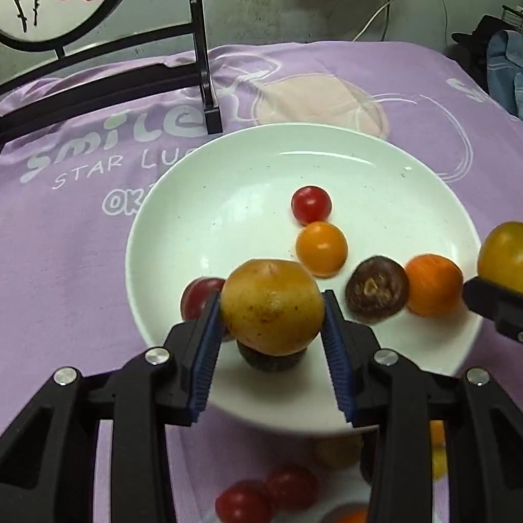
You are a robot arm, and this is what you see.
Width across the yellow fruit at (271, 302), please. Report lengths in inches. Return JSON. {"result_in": 1.4}
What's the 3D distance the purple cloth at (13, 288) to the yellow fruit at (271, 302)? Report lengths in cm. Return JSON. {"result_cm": 25.3}
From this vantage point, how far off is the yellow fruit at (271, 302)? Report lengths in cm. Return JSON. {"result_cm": 9.4}
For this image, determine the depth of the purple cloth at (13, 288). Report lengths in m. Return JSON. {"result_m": 0.202}
